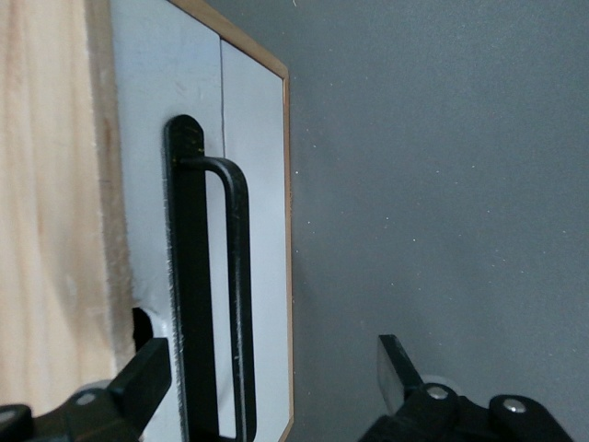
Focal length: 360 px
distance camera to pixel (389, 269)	31.1 centimetres
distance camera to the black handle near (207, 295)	19.8 centimetres
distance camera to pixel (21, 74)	13.8 centimetres
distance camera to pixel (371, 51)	29.3 centimetres
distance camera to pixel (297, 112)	32.0 centimetres
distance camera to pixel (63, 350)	15.1 centimetres
